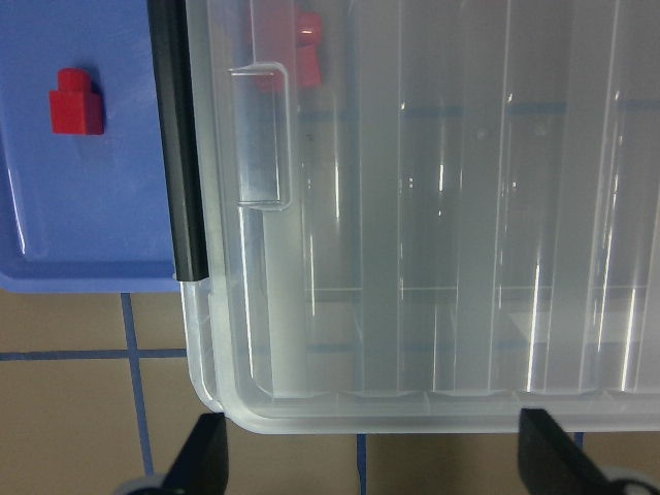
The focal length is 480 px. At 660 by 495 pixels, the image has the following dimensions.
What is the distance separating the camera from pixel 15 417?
520mm

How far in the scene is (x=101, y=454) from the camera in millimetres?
529

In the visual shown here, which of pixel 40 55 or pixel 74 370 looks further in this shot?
pixel 74 370

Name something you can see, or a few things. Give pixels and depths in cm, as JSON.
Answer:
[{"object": "black strip", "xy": [177, 155], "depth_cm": 27.5}]

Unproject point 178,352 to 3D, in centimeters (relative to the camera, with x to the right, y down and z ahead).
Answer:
(-16.0, 10.7, 49.8)

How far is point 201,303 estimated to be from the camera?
0.999ft

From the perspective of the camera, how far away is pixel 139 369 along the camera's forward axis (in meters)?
0.504

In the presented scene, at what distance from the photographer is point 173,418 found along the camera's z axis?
20.33 inches

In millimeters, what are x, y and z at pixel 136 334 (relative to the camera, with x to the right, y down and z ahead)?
(-202, 88, 494)

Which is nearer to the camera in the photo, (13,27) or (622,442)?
(13,27)

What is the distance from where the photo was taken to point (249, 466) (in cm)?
52.9

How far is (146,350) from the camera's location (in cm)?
49.8

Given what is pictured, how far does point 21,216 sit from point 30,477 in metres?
0.304

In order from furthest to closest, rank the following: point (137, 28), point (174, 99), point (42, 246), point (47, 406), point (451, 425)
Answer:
point (47, 406) > point (42, 246) > point (137, 28) > point (451, 425) > point (174, 99)

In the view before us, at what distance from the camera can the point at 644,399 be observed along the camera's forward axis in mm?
286

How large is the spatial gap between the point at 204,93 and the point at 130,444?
1.389 ft

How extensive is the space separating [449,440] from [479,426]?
0.829 feet

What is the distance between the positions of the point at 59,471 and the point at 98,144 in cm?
37.0
